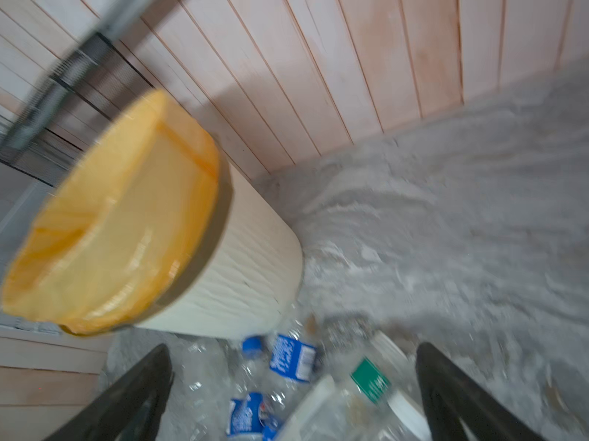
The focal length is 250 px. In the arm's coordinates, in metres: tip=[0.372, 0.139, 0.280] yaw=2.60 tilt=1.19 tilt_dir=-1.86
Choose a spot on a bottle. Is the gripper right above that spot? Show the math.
Bottle: at (286, 386)
Going straight down, the gripper lands at: (418, 392)
Offset right in the picture ≈ -0.141 m
Offset up in the picture ≈ 0.010 m
Picture right, in the arm's axes = (cos(yaw), sin(yaw)) = (cos(2.60), sin(2.60)) = (-0.857, 0.516)
Picture up, in the arm's axes = (-sin(yaw), cos(yaw)) = (-0.516, -0.857)
Move = offset right · picture right + offset up · picture up = -0.141 · (-0.857, 0.516) + 0.010 · (-0.516, -0.857) = (0.116, -0.081) m
Target = tip + move = (0.372, 0.139) + (0.116, -0.081) = (0.488, 0.058) m
Length of the move = √(0.116² + (-0.081)²) = 0.141 m
Lined up (within 0.02 m)? 0.141 ≥ 0.02, so no
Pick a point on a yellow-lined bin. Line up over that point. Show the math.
Yellow-lined bin: at (158, 245)
Going straight down, the gripper lands at: (418, 392)
Offset right in the picture ≈ -0.141 m
Offset up in the picture ≈ 0.097 m
Picture right, in the arm's axes = (cos(yaw), sin(yaw)) = (cos(2.60), sin(2.60)) = (-0.857, 0.516)
Picture up, in the arm's axes = (-sin(yaw), cos(yaw)) = (-0.516, -0.857)
Move = offset right · picture right + offset up · picture up = -0.141 · (-0.857, 0.516) + 0.097 · (-0.516, -0.857) = (0.071, -0.156) m
Target = tip + move = (0.372, 0.139) + (0.071, -0.156) = (0.443, -0.017) m
Length of the move = √(0.071² + (-0.156)²) = 0.171 m
Lined up already (within 0.02 m)? 0.171 ≥ 0.02, so no
